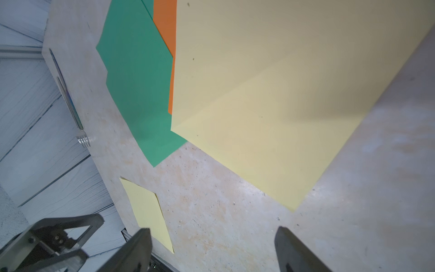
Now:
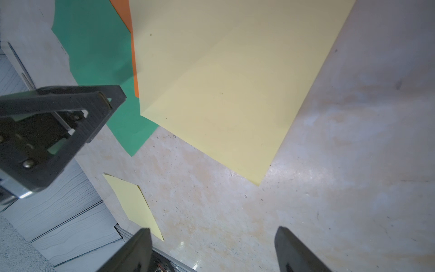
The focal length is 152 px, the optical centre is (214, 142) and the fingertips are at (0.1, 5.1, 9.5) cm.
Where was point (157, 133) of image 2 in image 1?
[186, 145]
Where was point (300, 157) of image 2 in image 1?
[351, 184]
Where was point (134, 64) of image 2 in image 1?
[172, 79]
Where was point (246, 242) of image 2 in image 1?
[271, 267]
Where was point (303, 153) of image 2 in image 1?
[356, 181]
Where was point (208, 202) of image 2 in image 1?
[232, 220]
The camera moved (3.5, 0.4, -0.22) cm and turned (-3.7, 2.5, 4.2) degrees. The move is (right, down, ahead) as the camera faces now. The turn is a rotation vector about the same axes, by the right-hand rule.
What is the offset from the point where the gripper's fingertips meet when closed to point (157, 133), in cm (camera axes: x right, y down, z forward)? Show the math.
Match in image 1: (186, 145)
Lens distortion: small
Corrected for the turn = (186, 145) rotated by (3.7, -2.5, -4.2) degrees = (179, 137)
Parallax in x = 179 - 157 = 22 px
Pixels from centre = 179 - 214 = -35 px
Depth = (focal length · move right - pixels from centre · move ahead) / parallax = (152 · 3.5 - (-35) · (-0.22)) / 22 = (532 - 7.7) / 22 = 524.3 / 22 = 23.8 cm
Right of the camera = (x - centre x) · depth / focal length = (157 - 214) · 23.8 / 152 = -8.9 cm
Down from the camera = (y - centre y) · depth / focal length = (133 - 142) · 23.8 / 152 = -1.4 cm
From the fingertips = (right, down, depth) - fingertips = (-8.9, -1.4, 23.8) - (0.1, 5.1, 9.5) = (-9.0, -6.5, 14.3) cm
Between the fingers? no
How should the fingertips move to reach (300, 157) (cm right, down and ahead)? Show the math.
Match in image 1: (351, 184)
Lens distortion: small
Corrected for the turn = (351, 184) rotated by (3.7, -2.5, -4.2) degrees = (340, 163)
Parallax in x = 340 - 300 = 40 px
Pixels from centre = 340 - 214 = 126 px
Depth = (focal length · move right - pixels from centre · move ahead) / parallax = (152 · 3.5 - 126 · (-0.22)) / 40 = (532 - (-27.72)) / 40 = 559.72 / 40 = 14.0 cm
Right of the camera ≈ 7.9 cm
Down from the camera ≈ 1.2 cm
From the fingertips = (right, down, depth) - fingertips = (7.9, 1.2, 14.0) - (0.1, 5.1, 9.5) = (7.8, -3.9, 4.5) cm
Between the fingers? no
